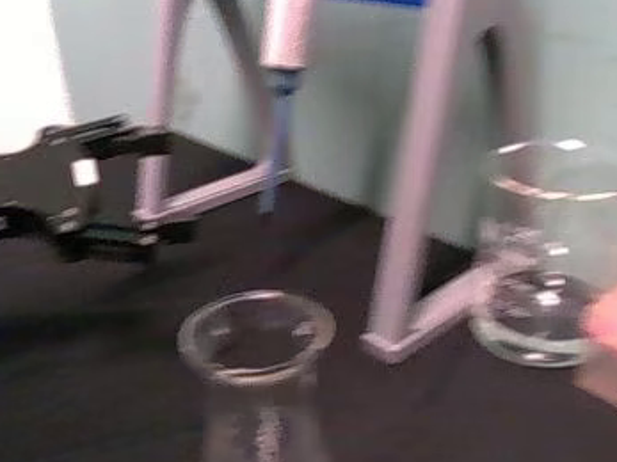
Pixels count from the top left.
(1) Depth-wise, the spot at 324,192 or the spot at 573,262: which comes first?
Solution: The spot at 573,262
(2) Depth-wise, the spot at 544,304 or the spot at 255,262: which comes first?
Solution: The spot at 544,304
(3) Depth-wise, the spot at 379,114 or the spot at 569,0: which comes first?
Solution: The spot at 569,0
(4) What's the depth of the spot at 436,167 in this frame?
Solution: 402 mm
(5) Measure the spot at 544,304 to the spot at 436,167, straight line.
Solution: 102 mm
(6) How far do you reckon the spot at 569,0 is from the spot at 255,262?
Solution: 289 mm
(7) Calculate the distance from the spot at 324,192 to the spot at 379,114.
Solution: 111 mm
